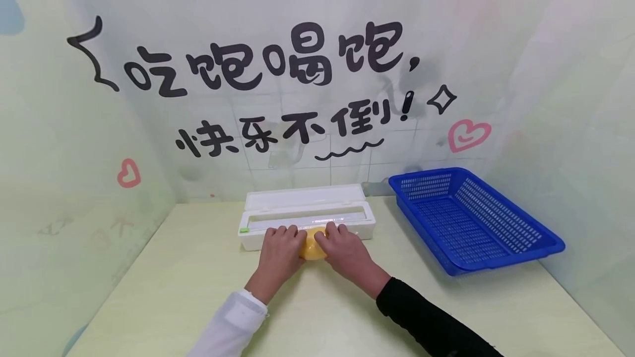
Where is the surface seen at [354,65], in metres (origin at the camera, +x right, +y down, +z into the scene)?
(0.062, -0.271, 0.525)

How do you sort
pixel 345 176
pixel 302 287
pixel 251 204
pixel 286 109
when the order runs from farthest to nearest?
pixel 345 176 > pixel 251 204 > pixel 286 109 > pixel 302 287

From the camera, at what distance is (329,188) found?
0.71 meters

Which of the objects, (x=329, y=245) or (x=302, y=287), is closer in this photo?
(x=329, y=245)

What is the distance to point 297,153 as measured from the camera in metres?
0.67

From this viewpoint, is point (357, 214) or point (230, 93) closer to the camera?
point (230, 93)

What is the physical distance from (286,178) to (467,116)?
1.786ft

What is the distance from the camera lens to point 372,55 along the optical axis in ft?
1.69

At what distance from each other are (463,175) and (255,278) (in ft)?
2.19

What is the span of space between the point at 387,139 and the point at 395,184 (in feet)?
0.49

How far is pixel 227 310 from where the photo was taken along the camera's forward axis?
39.1 cm

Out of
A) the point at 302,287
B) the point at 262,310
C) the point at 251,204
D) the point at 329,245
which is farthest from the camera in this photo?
the point at 251,204

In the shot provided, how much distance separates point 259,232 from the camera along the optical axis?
0.58 m

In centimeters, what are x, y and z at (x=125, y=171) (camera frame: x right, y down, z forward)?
(-48.1, -1.3, 56.7)

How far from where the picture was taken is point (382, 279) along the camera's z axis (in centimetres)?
44.1

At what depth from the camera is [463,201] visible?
0.73 m

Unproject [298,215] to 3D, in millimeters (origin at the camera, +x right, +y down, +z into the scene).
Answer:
(-73, 116, 635)

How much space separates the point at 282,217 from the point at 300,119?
284mm

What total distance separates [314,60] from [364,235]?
0.49 m

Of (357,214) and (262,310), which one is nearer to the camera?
(262,310)

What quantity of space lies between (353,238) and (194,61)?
0.53 m

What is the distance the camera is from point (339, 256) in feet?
1.51

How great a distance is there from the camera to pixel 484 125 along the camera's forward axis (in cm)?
66.3
